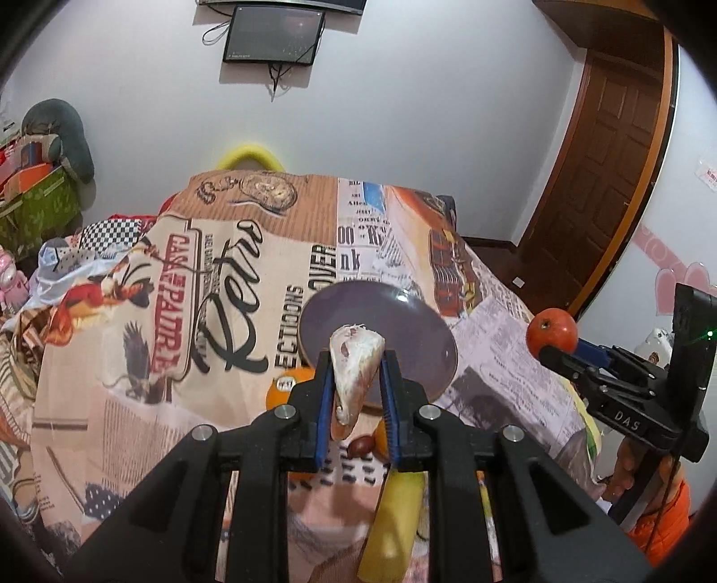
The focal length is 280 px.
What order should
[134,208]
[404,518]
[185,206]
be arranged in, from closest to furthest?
[404,518], [185,206], [134,208]

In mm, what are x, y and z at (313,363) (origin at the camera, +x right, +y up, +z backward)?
(-47, -75, -269)

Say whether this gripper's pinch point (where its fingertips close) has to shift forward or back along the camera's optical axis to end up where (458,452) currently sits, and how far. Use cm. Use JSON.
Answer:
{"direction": "back", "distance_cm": 7.4}

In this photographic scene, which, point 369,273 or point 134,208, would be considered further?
point 134,208

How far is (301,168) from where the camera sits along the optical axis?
4.166 ft

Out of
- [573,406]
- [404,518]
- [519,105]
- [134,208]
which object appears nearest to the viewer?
[404,518]

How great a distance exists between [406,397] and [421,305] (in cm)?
30.6

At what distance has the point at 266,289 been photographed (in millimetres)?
359

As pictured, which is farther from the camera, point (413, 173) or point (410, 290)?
point (413, 173)

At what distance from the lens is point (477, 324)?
0.40 m

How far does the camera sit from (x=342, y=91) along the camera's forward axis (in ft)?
3.48

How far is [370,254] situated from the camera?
48.0 cm

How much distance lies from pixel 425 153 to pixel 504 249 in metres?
1.30

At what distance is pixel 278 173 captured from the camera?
599 millimetres

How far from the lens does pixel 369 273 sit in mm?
443

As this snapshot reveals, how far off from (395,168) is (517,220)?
1.32 m

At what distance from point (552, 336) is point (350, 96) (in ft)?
4.39

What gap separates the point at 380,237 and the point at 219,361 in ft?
1.22

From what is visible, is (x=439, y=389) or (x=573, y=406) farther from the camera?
(x=573, y=406)

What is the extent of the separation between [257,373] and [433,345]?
215 mm

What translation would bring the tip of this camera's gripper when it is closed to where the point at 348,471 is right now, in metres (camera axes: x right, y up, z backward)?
(-0.009, -0.124, -0.073)

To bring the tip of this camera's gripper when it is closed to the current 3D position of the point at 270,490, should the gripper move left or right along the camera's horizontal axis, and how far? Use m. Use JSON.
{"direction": "left", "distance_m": 0.019}

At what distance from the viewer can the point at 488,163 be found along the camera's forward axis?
1571 millimetres

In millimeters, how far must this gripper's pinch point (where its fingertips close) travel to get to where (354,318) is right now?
218

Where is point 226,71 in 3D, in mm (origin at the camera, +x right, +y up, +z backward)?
(-579, 954, -818)

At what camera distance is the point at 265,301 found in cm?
34.3

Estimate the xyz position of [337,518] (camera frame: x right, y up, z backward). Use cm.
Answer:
(-1.7, -18.4, -16.5)
